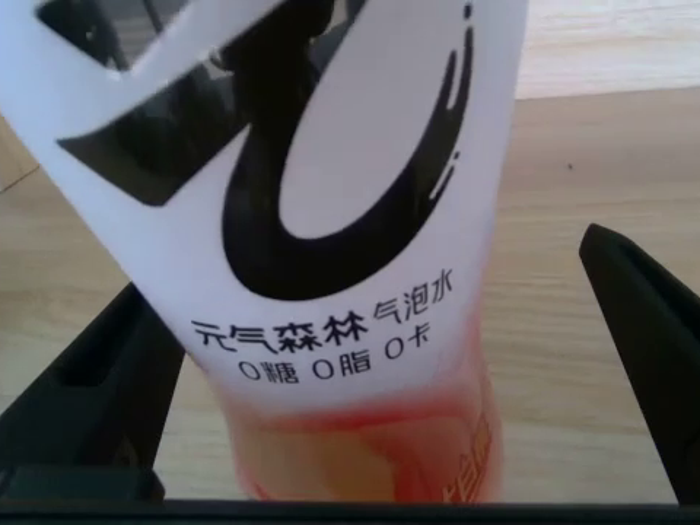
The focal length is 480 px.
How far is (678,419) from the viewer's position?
0.267 ft

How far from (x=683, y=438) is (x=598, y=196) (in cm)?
19.8

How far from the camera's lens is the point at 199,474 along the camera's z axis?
0.165m

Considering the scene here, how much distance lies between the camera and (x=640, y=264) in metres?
0.099

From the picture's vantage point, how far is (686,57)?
324mm

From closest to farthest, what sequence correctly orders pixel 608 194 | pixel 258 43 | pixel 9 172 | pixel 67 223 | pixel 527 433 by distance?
pixel 258 43, pixel 527 433, pixel 608 194, pixel 67 223, pixel 9 172

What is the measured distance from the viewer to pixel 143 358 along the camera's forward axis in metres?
0.085

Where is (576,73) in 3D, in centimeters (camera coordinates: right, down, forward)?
(16.8, -13.9, 34.4)

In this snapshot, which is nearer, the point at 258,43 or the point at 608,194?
the point at 258,43

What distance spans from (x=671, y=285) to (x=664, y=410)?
2.4 centimetres

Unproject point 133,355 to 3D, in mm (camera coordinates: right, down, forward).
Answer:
(-37, 16, 83)

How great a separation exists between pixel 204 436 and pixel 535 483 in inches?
4.53

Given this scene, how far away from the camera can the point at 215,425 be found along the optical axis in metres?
0.179

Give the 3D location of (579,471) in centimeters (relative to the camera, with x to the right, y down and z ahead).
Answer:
(7.1, 6.4, 14.3)

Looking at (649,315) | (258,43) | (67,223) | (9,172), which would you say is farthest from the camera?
(9,172)

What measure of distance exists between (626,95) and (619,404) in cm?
27.2

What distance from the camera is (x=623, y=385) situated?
163 millimetres

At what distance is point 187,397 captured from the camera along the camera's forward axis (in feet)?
0.628

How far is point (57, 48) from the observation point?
1.60 inches

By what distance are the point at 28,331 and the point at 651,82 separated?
42.7 cm

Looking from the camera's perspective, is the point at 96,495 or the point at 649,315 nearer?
the point at 96,495

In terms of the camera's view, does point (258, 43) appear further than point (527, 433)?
No

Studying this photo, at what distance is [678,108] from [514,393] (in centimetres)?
26.4
